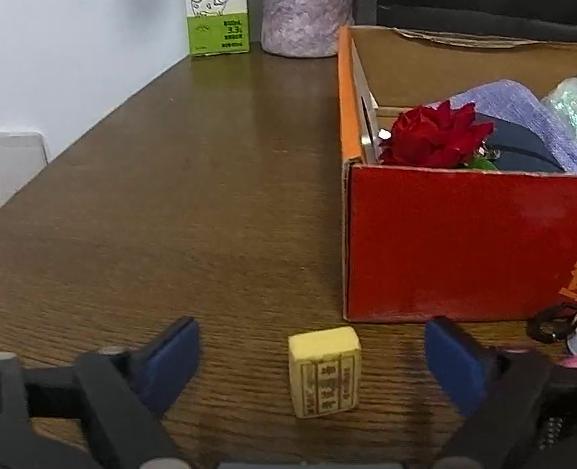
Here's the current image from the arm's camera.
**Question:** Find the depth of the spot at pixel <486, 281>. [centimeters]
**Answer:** 17.7 cm

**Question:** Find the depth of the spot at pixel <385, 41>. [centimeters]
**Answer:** 34.4 cm

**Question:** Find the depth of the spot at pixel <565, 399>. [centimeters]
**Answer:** 8.1 cm

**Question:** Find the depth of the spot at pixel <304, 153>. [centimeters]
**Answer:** 33.4 cm

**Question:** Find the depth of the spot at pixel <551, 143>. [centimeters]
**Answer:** 27.7 cm

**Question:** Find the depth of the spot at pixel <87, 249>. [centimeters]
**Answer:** 25.2 cm

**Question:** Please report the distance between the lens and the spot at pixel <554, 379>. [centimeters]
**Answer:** 8.5 cm

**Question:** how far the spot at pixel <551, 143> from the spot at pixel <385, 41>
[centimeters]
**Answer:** 14.3 cm

